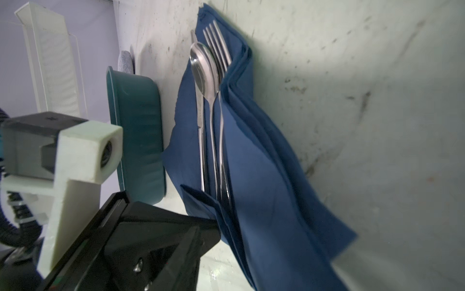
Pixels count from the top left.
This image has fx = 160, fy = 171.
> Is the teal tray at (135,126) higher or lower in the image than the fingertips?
higher
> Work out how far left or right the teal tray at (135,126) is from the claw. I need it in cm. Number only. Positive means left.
14.0
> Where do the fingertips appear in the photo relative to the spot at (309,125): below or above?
below
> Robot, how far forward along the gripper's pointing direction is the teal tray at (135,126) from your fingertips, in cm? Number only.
17.0
